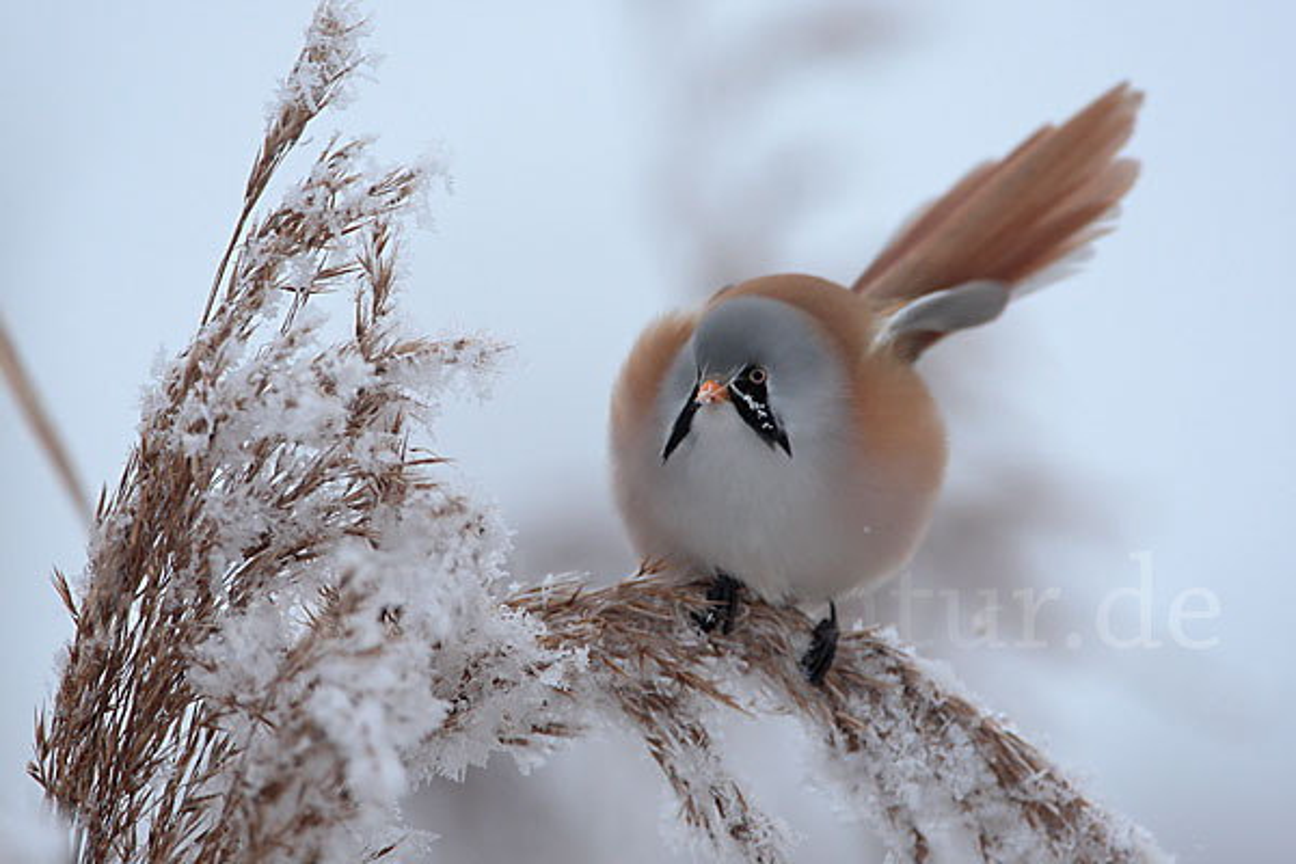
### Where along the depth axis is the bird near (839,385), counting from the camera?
~13.0 inches

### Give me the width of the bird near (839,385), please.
~2.0 inches

